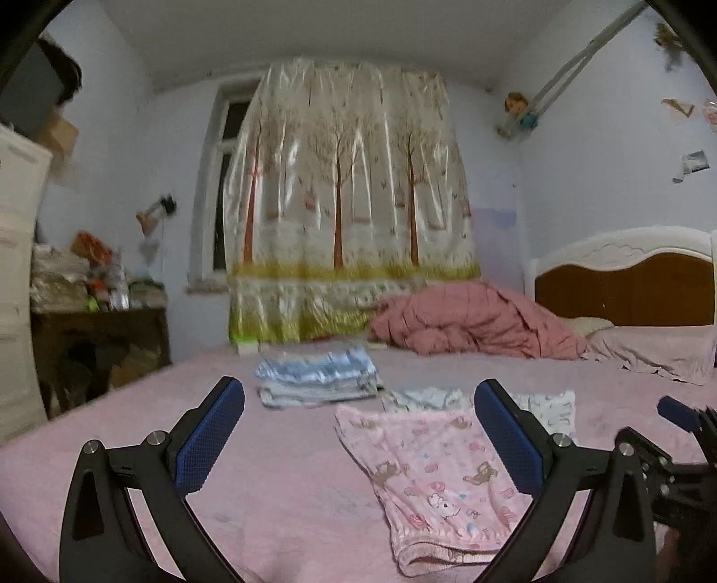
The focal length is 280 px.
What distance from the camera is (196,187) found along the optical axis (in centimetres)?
144.9

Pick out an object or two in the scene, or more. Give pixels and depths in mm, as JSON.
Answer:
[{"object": "pink pants", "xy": [430, 476], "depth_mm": 301}, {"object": "bed", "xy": [278, 502], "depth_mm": 269}]

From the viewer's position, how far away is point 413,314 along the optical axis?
119.7 cm

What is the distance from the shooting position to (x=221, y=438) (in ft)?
0.268

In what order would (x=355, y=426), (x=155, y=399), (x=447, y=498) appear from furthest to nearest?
(x=155, y=399) → (x=355, y=426) → (x=447, y=498)

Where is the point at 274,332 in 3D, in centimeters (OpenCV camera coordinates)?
(-41.4, 16.6, 133.9)

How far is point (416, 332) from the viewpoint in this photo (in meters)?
1.184

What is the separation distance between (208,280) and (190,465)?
174.9 centimetres

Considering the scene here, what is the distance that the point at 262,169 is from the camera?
53.37 inches

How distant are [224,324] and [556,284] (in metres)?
1.978

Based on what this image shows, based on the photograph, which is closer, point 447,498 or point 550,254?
point 447,498

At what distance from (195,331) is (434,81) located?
2.413m

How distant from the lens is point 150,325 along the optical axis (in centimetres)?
123.6

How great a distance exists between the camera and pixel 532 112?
1293 millimetres

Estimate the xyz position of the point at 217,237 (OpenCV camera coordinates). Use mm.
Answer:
(-913, -404, 1614)

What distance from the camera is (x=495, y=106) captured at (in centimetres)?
165.4

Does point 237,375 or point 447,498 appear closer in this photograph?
point 447,498

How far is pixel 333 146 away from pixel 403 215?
64.1 cm
